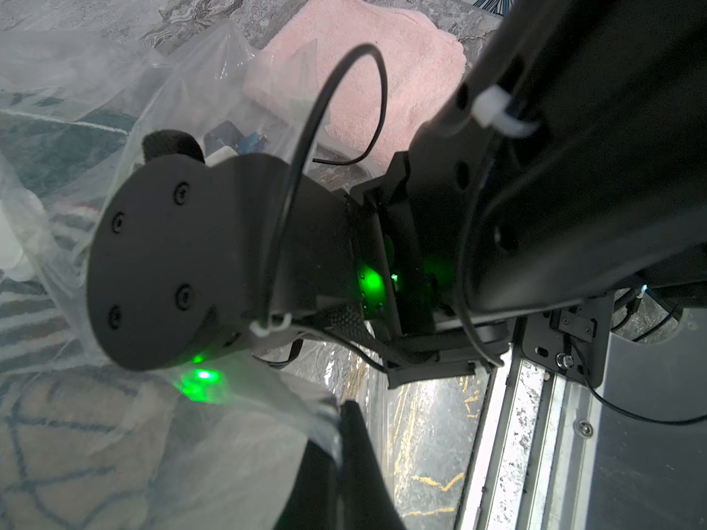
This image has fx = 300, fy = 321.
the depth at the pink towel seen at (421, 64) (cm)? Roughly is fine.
It's roughly 32 cm from the lens.
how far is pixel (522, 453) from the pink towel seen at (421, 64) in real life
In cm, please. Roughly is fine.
~36 cm
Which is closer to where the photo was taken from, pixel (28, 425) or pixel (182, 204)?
Pixel (182, 204) sits closer.
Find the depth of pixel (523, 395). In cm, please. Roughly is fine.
The depth is 26 cm.
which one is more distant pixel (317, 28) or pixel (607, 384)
Pixel (317, 28) is further away.
